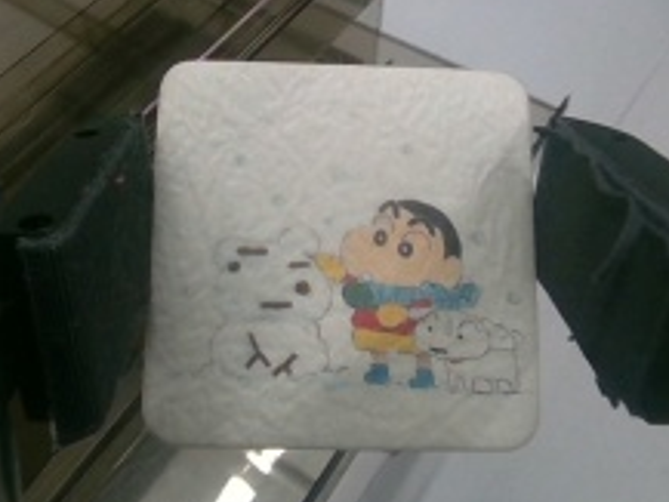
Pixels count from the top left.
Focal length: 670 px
What's the z-distance of point (x=168, y=420) from the camera? approximately 0.086 meters
Can the camera see the white square coaster right now? yes
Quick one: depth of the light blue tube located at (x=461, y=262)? I don't see a light blue tube.
Is point (x=356, y=414) more distant from the camera than 0.2 meters? no
